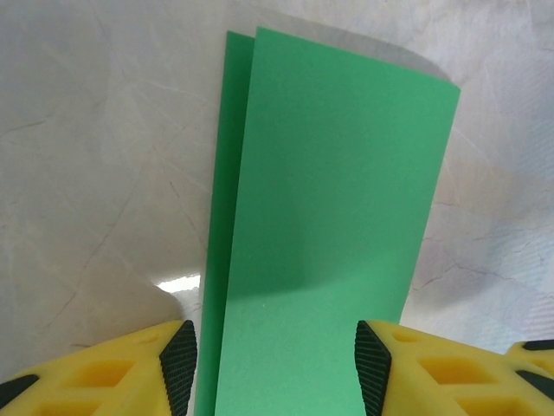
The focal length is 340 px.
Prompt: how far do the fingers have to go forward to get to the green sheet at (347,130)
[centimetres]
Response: 3.6 cm

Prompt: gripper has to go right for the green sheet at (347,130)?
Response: yes

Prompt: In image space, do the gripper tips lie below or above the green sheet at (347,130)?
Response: below

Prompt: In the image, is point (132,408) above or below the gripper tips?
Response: below

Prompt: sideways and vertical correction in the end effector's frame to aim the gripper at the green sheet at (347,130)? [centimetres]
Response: right: 2.2 cm / up: 4.8 cm

